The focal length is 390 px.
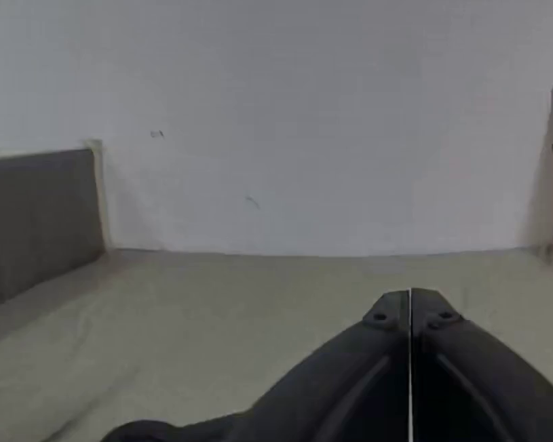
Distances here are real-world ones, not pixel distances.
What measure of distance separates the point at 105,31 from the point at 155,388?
47.13 inches

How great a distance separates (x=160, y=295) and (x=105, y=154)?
2.102 feet

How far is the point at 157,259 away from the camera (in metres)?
1.247

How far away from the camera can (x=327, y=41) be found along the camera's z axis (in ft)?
3.337

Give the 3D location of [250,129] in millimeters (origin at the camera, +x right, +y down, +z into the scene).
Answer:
(-83, -270, 1151)

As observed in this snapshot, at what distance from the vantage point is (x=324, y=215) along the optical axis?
3.761ft

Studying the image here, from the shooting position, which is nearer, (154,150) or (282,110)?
(282,110)

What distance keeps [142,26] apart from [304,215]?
2.766ft

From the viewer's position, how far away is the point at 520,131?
91.4cm

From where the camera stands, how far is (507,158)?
3.102 feet

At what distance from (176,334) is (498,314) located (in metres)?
0.642

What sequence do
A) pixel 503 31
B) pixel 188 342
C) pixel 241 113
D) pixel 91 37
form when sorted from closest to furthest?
1. pixel 188 342
2. pixel 503 31
3. pixel 241 113
4. pixel 91 37

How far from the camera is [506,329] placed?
24.14 inches

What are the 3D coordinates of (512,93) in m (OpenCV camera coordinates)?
(0.655, -0.348, 0.892)

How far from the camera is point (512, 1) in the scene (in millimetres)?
816

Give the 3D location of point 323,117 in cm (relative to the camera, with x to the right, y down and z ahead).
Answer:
(12.9, -29.5, 107.6)

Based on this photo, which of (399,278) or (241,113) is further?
(241,113)

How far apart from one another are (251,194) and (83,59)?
0.840m

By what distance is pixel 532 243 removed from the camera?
0.983 metres

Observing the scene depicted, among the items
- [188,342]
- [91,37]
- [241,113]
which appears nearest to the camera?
[188,342]

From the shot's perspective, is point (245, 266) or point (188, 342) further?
point (245, 266)

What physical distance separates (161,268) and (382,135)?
2.518ft

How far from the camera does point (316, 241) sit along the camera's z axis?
117.4cm
